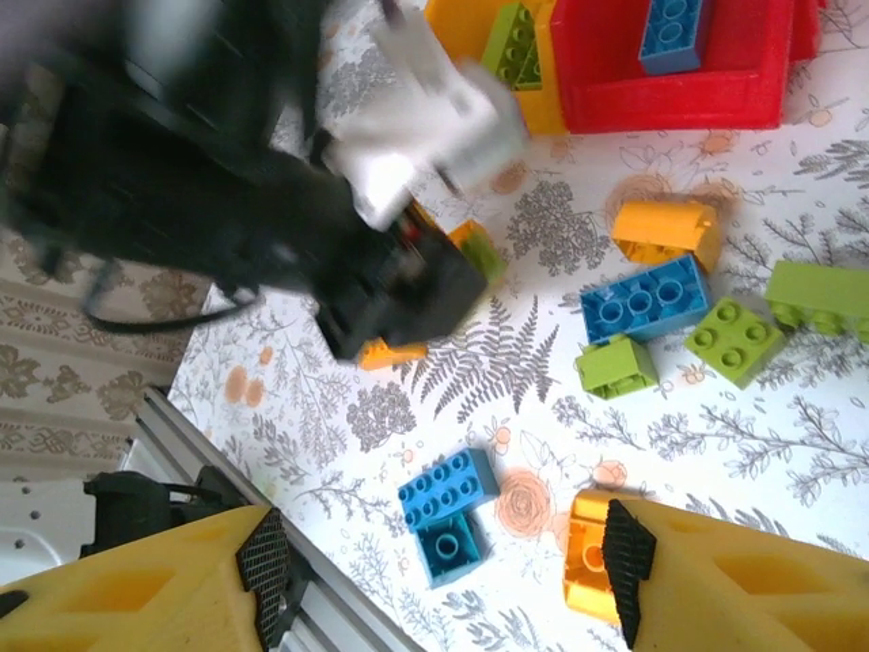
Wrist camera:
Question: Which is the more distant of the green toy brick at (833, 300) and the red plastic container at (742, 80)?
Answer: the red plastic container

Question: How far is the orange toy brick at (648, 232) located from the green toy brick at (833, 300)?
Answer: 8.9 cm

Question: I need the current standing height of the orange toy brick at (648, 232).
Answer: 3.4 cm

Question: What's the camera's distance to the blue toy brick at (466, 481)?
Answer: 32.3 cm

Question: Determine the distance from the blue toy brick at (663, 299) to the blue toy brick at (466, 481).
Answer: 15.5 cm

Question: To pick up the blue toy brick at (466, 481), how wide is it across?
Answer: 3.0 cm

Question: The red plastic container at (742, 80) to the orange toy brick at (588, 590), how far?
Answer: 26.0 cm

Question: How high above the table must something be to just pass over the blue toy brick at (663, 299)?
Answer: 2.5 cm

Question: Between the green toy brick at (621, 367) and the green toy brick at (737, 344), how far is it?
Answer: 5.4 cm

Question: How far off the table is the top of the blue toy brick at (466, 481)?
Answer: 2.2 cm

